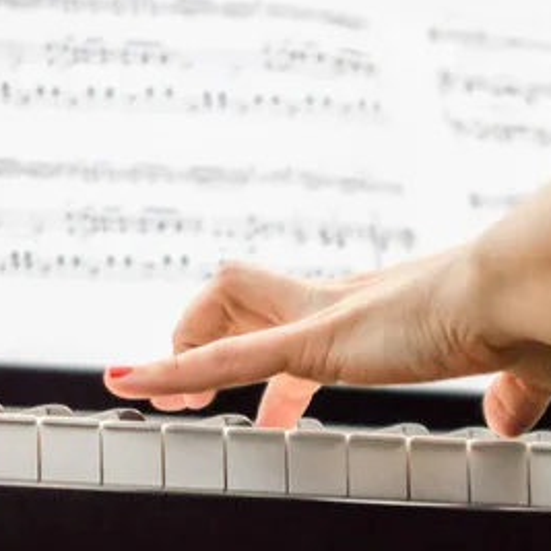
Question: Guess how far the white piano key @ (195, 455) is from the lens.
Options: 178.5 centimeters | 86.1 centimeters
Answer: 86.1 centimeters

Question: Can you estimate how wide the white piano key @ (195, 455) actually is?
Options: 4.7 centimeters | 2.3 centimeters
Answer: 2.3 centimeters

